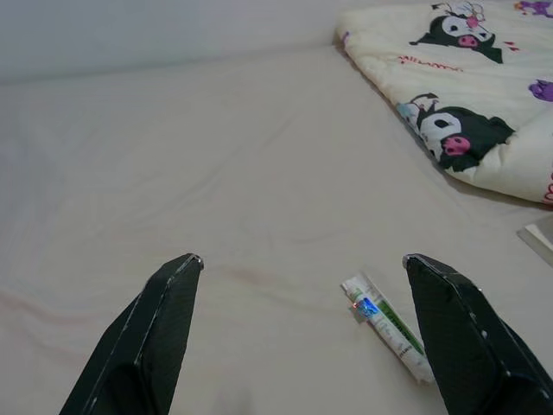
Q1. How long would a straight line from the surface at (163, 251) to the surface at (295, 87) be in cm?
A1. 49.9

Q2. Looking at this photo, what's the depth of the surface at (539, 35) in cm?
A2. 85.2

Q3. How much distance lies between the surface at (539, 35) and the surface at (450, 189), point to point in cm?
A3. 58.8

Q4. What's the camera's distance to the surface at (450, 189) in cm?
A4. 57.7

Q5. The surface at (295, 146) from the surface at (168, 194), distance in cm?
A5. 24.3

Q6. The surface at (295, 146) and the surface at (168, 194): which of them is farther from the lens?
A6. surface at (295, 146)

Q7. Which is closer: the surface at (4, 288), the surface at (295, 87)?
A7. surface at (4, 288)

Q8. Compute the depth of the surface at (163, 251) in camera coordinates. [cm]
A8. 49.2

